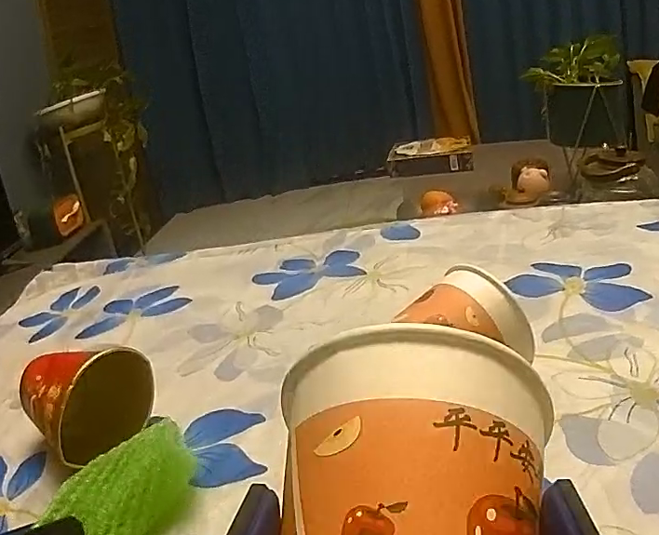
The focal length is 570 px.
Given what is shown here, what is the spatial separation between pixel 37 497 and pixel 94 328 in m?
0.224

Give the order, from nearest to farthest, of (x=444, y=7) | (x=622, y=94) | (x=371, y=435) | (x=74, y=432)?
(x=371, y=435), (x=74, y=432), (x=622, y=94), (x=444, y=7)

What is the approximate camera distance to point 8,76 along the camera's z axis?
6.885 ft

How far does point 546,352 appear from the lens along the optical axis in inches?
12.92

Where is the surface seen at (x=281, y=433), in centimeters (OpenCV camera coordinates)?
(-2.8, 9.1, 31.2)

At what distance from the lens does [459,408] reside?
10.2 cm

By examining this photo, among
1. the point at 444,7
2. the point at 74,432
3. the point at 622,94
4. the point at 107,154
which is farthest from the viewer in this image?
the point at 444,7

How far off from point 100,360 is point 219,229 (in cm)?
271.9

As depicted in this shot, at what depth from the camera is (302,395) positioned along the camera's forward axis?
0.118 m

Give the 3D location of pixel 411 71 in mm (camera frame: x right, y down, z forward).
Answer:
(426, -1101, 3063)

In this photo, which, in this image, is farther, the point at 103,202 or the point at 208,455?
the point at 103,202

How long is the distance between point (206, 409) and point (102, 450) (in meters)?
0.071

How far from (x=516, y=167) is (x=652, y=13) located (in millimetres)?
2280

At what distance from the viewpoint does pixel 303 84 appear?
3157mm

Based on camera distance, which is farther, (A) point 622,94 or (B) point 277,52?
(B) point 277,52

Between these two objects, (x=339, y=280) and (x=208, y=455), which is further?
(x=339, y=280)

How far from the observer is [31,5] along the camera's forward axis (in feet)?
7.384

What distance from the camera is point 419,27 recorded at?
9.722ft

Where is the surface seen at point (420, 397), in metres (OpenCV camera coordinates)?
(0.017, 0.024, 0.104)

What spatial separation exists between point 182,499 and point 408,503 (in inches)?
8.34

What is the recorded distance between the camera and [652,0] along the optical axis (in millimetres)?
2675

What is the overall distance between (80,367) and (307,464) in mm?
242

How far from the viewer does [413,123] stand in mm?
3181
